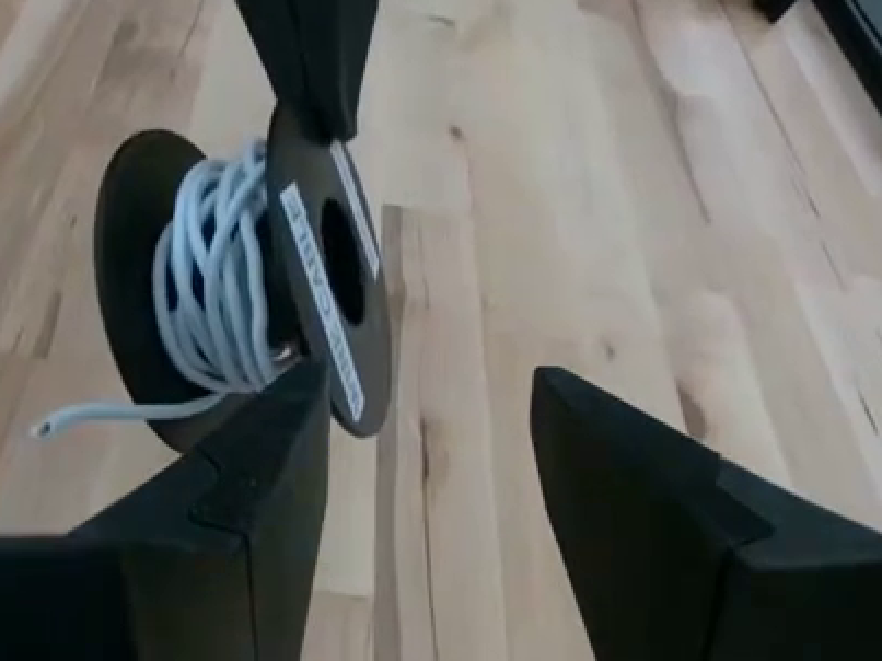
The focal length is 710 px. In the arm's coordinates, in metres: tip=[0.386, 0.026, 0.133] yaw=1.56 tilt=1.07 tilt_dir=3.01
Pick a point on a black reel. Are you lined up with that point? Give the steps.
Black reel: at (320, 290)
Spot straight below the gripper: (299, 617)
Gap right in the picture ≈ -0.018 m, after correcting for the viewing angle (in raw pixels, the point is right of the landing spot)
Gap up in the picture ≈ 0.021 m
Picture right, in the arm's axes = (cos(yaw), sin(yaw)) = (cos(1.56), sin(1.56)) = (0.011, 1.000)
Picture up, in the arm's axes = (-sin(yaw), cos(yaw)) = (-1.000, 0.011)
Move = gap right * picture right + gap up * picture up = -0.018 * (0.011, 1.000) + 0.021 * (-1.000, 0.011) = (-0.021, -0.018) m
Goal = tip + move = (0.386, 0.026) + (-0.021, -0.018) = (0.365, 0.008) m
Length of the move = sqrt((-0.021)^2 + (-0.018)^2) = 0.028 m
Lined up (within 0.02 m)? 0.028 >= 0.02, so no
